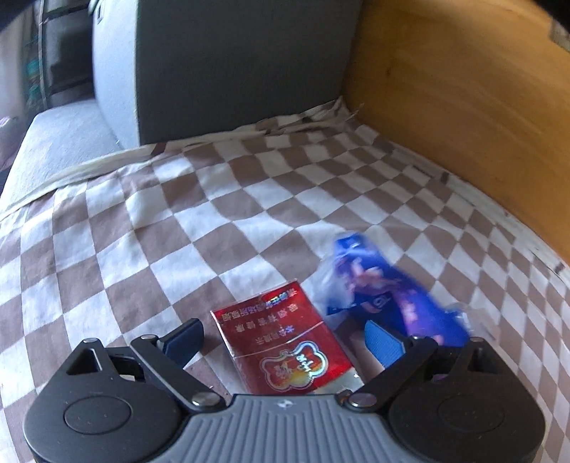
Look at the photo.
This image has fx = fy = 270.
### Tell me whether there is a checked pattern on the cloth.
Yes, the cloth has a checked pattern.

### What's the depth to the spot at pixel 420,208 (cm)?
29.0

### Seen from the camera, which is farther off, the wooden panel @ 460,89 or the point @ 285,342?
wooden panel

### Quick one: depth of the dark grey upholstered box @ 235,61 (cm)?
24.7

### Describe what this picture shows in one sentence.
A black gripper reaches toward a small red packet with gold markings, next to a crumpled blue and white wrapper, on a brown-and-white checked cloth.

### How far is the brown-and-white checked cloth @ 185,228 from where the picture was taken (cm)?
20.6

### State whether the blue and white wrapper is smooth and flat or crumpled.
The blue and white wrapper is crumpled.

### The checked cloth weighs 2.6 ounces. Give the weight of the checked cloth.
2.6 ounces

